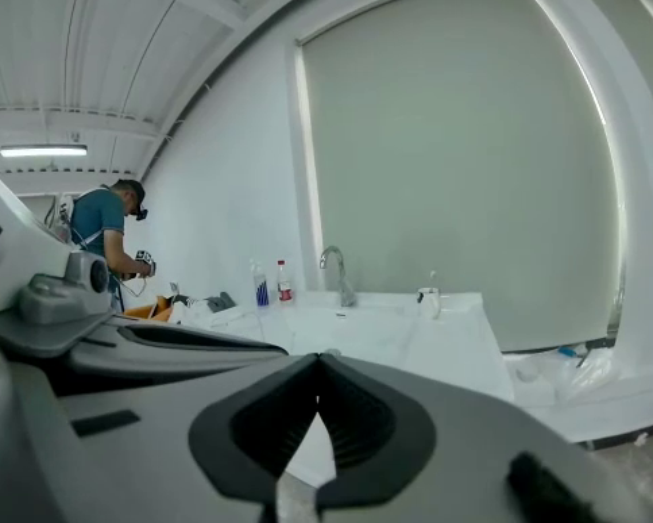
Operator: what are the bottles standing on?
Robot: A white countertop
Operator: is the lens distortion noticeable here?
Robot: Yes, strong fisheye curvature
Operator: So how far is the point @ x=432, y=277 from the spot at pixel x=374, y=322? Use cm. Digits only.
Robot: 25.5
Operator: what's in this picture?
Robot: A wide-angle view past a dark-tipped gripper shows a white countertop with a curved faucet and some bottles, a large pale panel behind it, and a person in a teal shirt and cap on the left.
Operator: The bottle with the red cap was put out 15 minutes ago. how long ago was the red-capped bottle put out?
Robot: It was put out 15 minutes ago.
